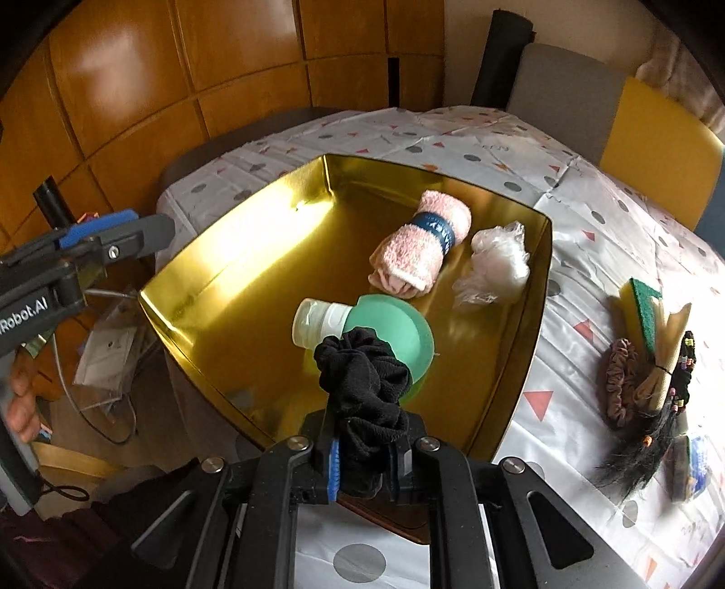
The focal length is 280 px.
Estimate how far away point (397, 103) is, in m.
0.951
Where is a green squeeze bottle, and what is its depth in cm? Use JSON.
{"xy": [390, 325], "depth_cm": 17.4}
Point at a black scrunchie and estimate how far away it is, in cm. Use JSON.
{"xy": [367, 376], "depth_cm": 9.2}
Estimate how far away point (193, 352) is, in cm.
20.8
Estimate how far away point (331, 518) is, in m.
0.134
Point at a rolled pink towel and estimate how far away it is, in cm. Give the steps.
Pixel: (418, 246)
Endpoints: (396, 230), (443, 261)
Size in the image = sqrt((443 - 396)**2 + (261 - 230)**2) = 56 px
Actual size ~ 4.4 cm
Distance = focal length * actual size / size in the image = 280 * 4.4 / 56 = 22.0 cm
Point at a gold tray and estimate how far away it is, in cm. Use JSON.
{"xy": [254, 272], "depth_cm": 25.6}
